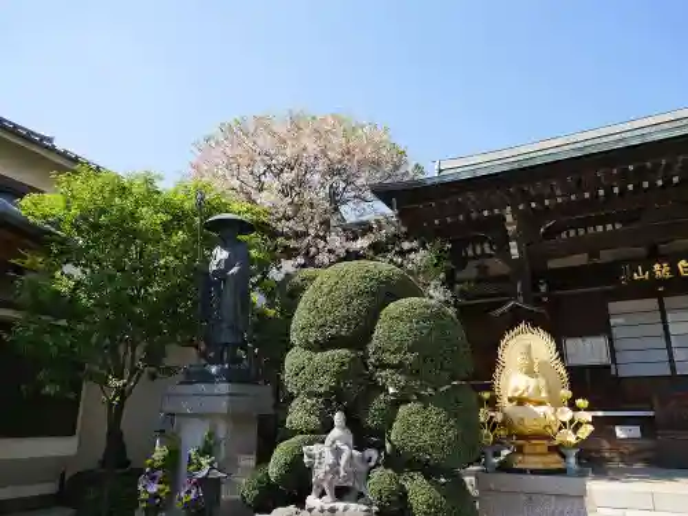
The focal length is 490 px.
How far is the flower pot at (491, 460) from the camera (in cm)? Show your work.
Opposite edges: (493, 444), (491, 472)
Physical size ~ 38.0 cm
Size in pixels = sqrt((493 - 491)**2 + (472 - 444)**2) = 28 px
Depth = focal length * physical size / size in pixels = 490 * 38.0 / 28 = 665.0 cm
